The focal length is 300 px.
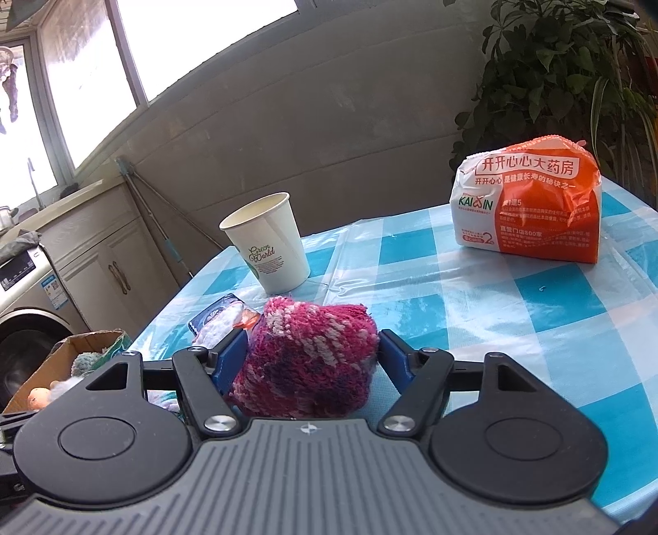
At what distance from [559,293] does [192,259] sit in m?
1.241

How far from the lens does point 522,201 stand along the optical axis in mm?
169

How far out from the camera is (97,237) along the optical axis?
974 mm

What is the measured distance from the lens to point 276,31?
0.700 m

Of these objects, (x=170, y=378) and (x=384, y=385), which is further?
(x=384, y=385)

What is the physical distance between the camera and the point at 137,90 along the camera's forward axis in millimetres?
908

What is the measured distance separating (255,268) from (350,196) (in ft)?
2.166

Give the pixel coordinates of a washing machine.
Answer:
[29,321]

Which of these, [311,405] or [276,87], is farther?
[276,87]

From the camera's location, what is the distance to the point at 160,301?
3.985ft

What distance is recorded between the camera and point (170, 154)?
39.50 inches

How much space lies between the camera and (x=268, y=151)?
89.5 cm

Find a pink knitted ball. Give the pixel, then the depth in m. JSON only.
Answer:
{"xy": [309, 358], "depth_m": 0.107}

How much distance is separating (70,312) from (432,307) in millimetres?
1042

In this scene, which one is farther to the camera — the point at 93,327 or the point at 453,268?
the point at 93,327

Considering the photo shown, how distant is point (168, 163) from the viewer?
1023mm

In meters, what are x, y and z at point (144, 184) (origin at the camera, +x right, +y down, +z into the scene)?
(-0.696, -0.302, 1.105)

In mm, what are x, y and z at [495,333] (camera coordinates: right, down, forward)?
(107, 44, 149)

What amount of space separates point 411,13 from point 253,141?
2.006 ft
